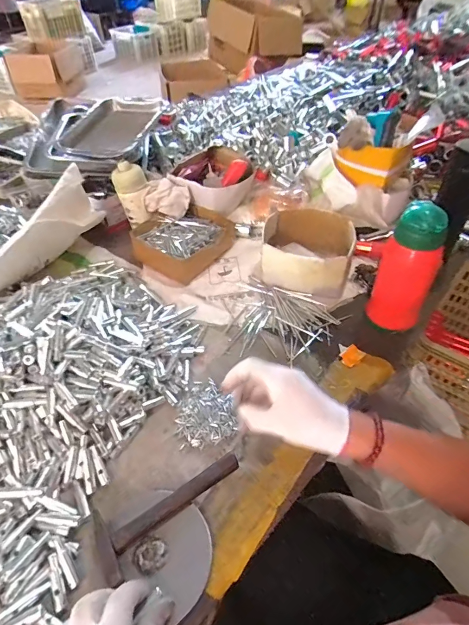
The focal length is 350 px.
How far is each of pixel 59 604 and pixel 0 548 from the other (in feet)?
0.283

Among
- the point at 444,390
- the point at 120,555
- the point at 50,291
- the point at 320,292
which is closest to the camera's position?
the point at 120,555

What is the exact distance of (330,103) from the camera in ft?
3.906

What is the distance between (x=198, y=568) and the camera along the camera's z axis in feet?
1.219

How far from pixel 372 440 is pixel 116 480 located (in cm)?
31.4

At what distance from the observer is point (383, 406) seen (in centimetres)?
83.3

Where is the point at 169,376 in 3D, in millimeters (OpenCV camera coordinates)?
(-99, 97, 535)

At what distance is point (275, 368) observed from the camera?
396 millimetres

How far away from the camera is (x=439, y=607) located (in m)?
0.410

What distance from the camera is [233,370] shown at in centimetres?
40.9

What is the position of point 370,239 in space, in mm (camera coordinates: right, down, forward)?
(288, -154, 746)

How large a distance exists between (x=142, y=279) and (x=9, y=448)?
1.179 ft

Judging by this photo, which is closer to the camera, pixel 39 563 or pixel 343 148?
pixel 39 563

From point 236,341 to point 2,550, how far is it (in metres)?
0.391

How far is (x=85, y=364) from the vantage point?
0.484 m

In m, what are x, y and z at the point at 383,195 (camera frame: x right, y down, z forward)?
(0.310, -0.245, 0.736)

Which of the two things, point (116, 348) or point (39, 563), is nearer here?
point (39, 563)

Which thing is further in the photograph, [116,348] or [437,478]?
[116,348]

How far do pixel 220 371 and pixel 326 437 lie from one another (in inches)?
8.86

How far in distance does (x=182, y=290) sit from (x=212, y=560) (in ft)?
1.455

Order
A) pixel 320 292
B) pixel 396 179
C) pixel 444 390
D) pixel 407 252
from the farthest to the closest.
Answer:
1. pixel 444 390
2. pixel 396 179
3. pixel 320 292
4. pixel 407 252

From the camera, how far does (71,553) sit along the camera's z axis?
38.0cm

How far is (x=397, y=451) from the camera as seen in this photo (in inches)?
14.30
